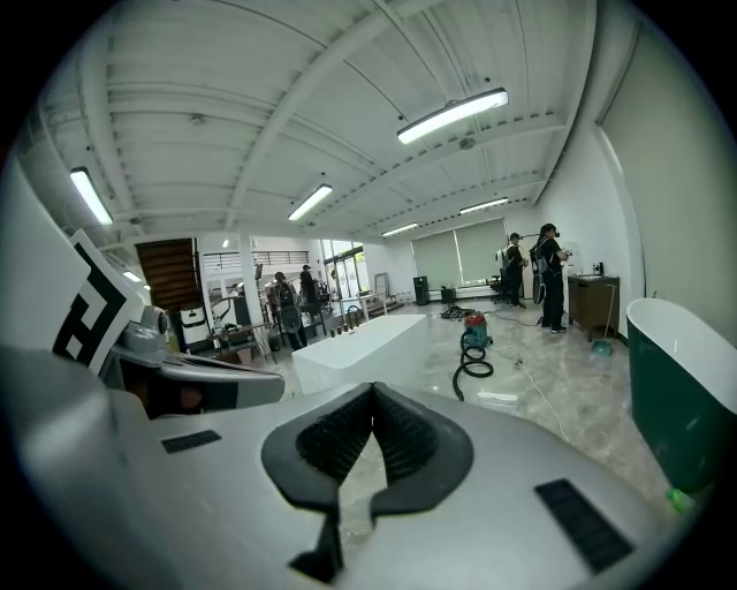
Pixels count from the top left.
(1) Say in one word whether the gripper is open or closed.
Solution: Closed
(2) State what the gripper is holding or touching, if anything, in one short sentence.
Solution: The gripper isn't holding anything.
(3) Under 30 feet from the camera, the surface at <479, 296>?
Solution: Yes
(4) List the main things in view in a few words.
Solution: Bathtubs, people, ceiling lights, coiled black hose, brown cabinet, window blinds
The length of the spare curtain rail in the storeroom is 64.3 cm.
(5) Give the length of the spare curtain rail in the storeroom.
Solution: 64.3 cm
